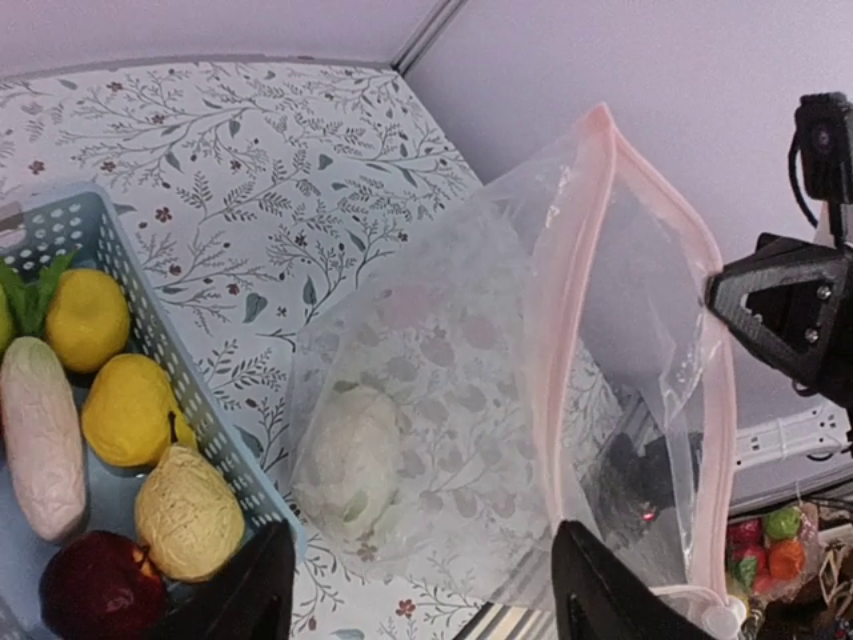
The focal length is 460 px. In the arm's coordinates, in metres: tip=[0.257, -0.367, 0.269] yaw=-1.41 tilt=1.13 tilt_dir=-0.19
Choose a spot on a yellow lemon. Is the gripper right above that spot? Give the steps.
Yellow lemon: pixel (87, 326)
Spot straight below the gripper: (225, 546)
Offset right in the picture ≈ -0.118 m
Offset up in the picture ≈ 0.117 m
Picture right, in the arm's axes = (cos(yaw), sin(yaw)) = (cos(-1.41), sin(-1.41)) = (0.160, -0.987)
Picture up, in the arm's axes = (-sin(yaw), cos(yaw)) = (0.987, 0.160)
Move = offset right × picture right + offset up × picture up = -0.118 × (0.160, -0.987) + 0.117 × (0.987, 0.160) = (0.097, 0.135) m
Target = tip + move = (0.257, -0.367) + (0.097, 0.135) = (0.354, -0.232) m
Distance to move = √(0.097² + 0.135²) = 0.166 m
Lined up (within 0.02 m)? 0.166 ≥ 0.02, so no
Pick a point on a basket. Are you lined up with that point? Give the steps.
Basket: pixel (69, 219)
Spot straight below the gripper: (225, 546)
Offset right in the picture ≈ -0.165 m
Offset up in the picture ≈ 0.191 m
Picture right, in the arm's axes = (cos(yaw), sin(yaw)) = (cos(-1.41), sin(-1.41)) = (0.160, -0.987)
Picture up, in the arm's axes = (-sin(yaw), cos(yaw)) = (0.987, 0.160)
Move = offset right × picture right + offset up × picture up = -0.165 × (0.160, -0.987) + 0.191 × (0.987, 0.160) = (0.162, 0.193) m
Target = tip + move = (0.257, -0.367) + (0.162, 0.193) = (0.419, -0.174) m
Distance to move = √(0.162² + 0.193²) = 0.252 m
Lined up (within 0.02 m)? 0.252 ≥ 0.02, so no
